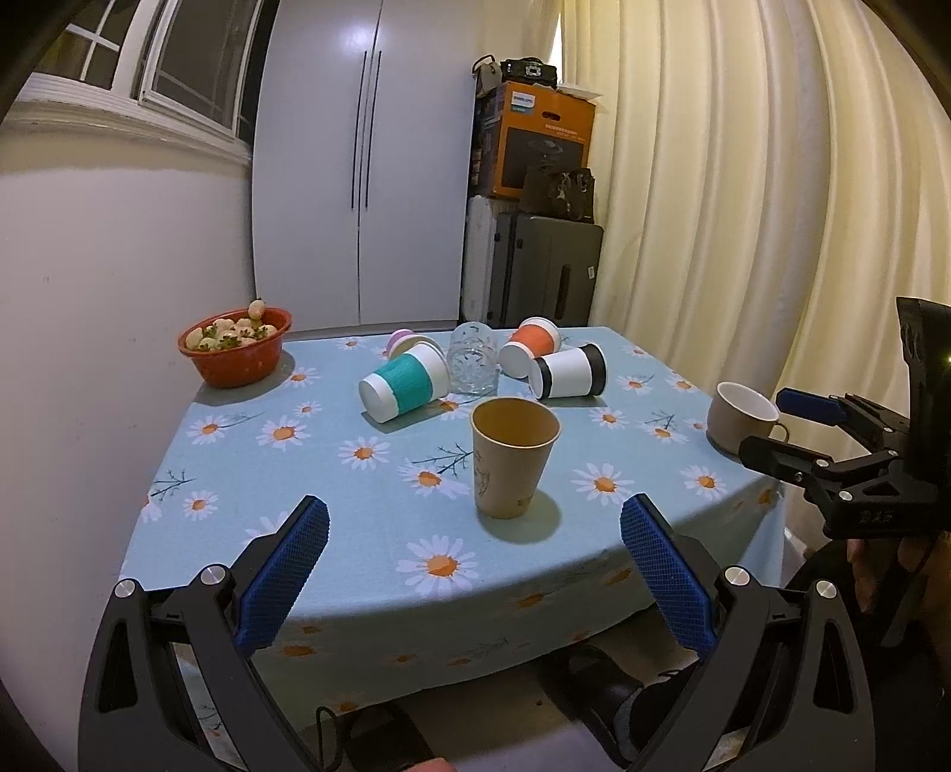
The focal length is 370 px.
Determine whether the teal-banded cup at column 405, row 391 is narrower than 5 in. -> Yes
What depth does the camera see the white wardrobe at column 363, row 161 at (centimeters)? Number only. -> 130.8
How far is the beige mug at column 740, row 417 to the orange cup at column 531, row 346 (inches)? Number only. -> 11.9
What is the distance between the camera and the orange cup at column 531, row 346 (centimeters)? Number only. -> 51.5
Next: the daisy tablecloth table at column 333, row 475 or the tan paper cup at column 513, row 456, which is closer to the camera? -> tan paper cup
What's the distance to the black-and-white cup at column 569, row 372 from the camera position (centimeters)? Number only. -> 45.9
